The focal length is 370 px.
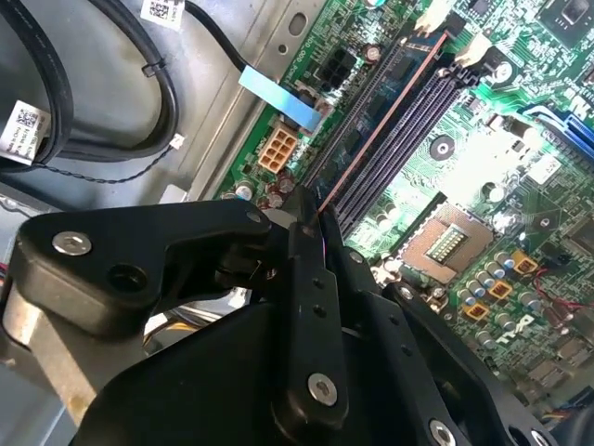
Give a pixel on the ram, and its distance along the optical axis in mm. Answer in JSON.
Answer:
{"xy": [376, 130], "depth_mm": 159}

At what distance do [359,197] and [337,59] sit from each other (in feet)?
0.207

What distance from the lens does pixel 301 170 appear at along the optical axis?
0.552 feet

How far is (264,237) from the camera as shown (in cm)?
10.9

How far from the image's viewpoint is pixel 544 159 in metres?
0.178

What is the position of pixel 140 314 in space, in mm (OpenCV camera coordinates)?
(-28, 17, 66)

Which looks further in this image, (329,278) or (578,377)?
(578,377)

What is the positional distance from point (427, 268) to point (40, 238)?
18.3 centimetres

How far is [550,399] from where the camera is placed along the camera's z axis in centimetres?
23.3

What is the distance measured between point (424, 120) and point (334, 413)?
0.449ft

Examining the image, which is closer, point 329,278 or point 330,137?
point 329,278

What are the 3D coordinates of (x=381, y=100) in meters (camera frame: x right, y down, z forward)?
(0.037, -0.052, 0.157)

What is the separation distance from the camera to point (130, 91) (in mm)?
171

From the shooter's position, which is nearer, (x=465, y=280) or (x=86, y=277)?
(x=86, y=277)

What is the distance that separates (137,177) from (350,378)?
0.154 meters

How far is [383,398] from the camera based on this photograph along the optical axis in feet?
0.234

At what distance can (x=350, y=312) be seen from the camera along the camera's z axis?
0.100 meters

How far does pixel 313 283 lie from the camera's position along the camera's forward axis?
92mm
